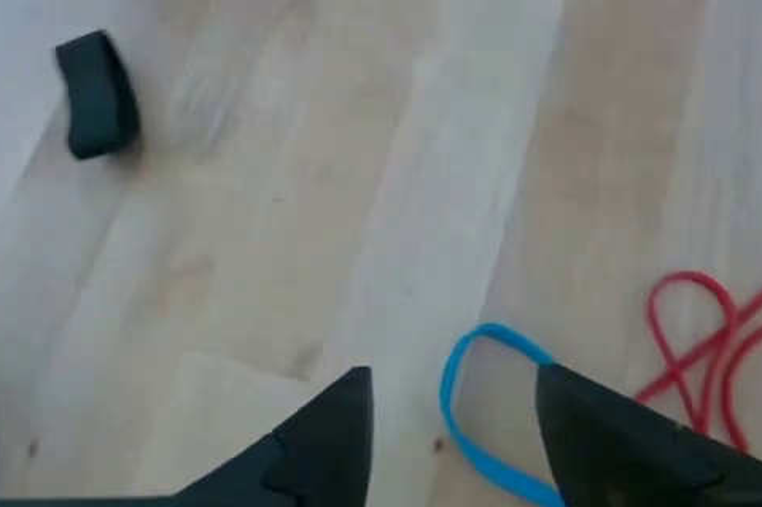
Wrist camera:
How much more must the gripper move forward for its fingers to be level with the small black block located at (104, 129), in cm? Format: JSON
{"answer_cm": 9.2}
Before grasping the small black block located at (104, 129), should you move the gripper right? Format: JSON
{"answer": false}
